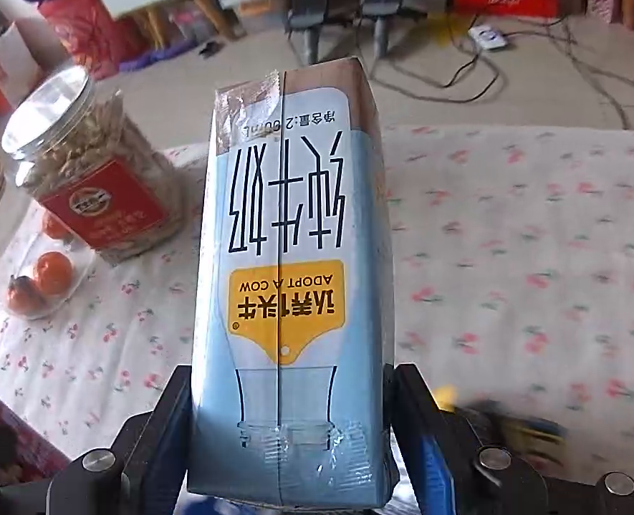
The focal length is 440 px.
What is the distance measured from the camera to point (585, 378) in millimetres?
224

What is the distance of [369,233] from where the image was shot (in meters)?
0.104

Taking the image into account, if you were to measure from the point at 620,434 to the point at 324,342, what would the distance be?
0.222 m

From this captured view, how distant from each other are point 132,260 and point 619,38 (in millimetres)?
1165

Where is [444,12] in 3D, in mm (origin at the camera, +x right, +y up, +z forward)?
(327, 616, 961)

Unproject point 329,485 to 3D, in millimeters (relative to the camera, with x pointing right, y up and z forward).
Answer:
(3, -50, 87)

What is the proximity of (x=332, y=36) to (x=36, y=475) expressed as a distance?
43.30 inches

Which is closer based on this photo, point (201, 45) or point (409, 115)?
point (409, 115)

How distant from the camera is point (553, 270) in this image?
264 millimetres

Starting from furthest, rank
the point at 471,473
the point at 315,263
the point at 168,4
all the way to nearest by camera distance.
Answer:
the point at 168,4, the point at 315,263, the point at 471,473

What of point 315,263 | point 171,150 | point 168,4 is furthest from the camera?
point 168,4

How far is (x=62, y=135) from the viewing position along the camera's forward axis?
25.9 centimetres

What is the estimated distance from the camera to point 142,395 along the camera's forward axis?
28.6 cm

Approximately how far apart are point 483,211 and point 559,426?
156 mm

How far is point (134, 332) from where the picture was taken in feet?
1.036

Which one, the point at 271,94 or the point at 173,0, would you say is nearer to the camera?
the point at 271,94

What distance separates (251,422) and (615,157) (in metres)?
0.342

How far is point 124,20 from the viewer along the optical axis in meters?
1.144

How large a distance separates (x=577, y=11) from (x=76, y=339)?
127.8 cm

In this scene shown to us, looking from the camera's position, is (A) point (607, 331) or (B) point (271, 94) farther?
(A) point (607, 331)

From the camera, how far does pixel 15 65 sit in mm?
1348

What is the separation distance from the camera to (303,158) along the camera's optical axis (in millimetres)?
112

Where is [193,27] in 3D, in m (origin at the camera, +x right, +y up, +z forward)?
(-0.360, 0.687, 1.154)
